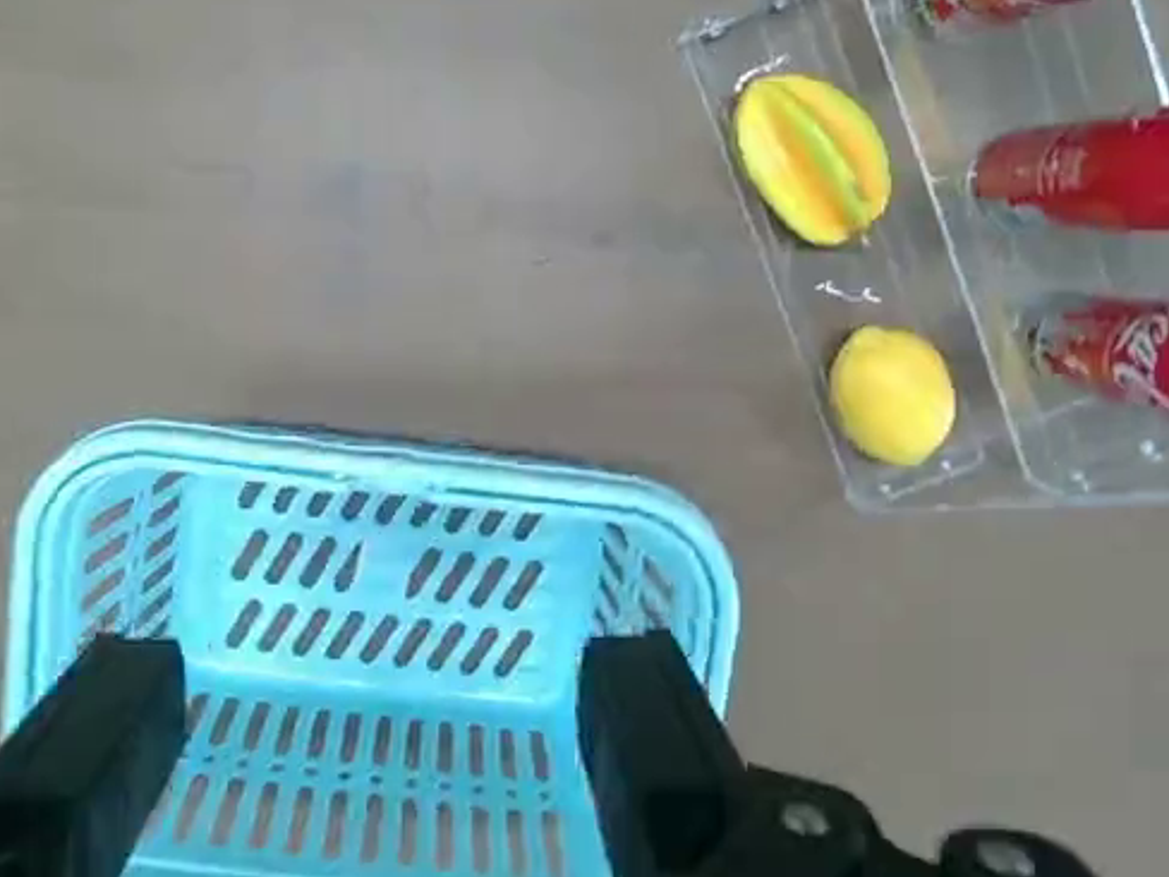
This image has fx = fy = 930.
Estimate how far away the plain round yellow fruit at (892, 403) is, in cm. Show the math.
Physical size ≈ 7.9 cm
Opposite edges: (892, 329), (892, 463)
Size in the image = 463 - 329 = 134 px
Distance = focal length × physical size / size in the image = 930 × 7.9 / 134 = 54.8 cm
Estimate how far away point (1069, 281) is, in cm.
56.5
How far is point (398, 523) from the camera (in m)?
0.59
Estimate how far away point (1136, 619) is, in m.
0.60
